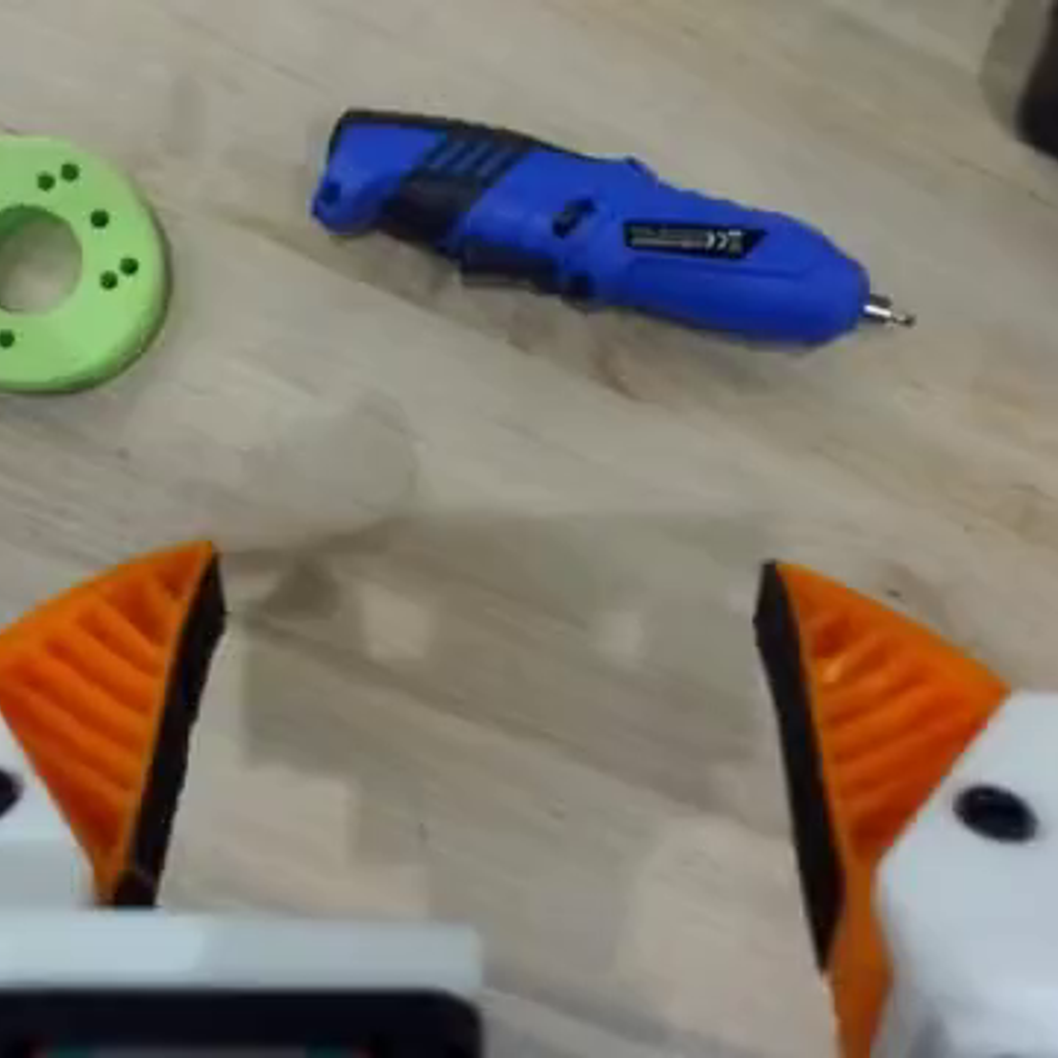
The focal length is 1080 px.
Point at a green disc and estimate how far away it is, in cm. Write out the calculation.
Location: (13, 180)
Edge pixels: (29, 139), (29, 389)
Apparent size = 389 − 139 = 250 px
Actual size ≈ 8.7 cm
Distance from the camera = focal length × actual size / apparent size = 1080 × 8.7 / 250 = 37.6 cm
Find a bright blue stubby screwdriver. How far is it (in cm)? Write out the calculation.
Location: (553, 218)
Edge pixels: (328, 166), (878, 294)
Apparent size = √((878 − 328)² + (294 − 166)²) = 565 px
Actual size ≈ 20.1 cm
Distance from the camera = focal length × actual size / apparent size = 1080 × 20.1 / 565 = 38.4 cm
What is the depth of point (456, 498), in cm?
40.5
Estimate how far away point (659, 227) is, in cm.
37.3
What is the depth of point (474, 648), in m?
0.40
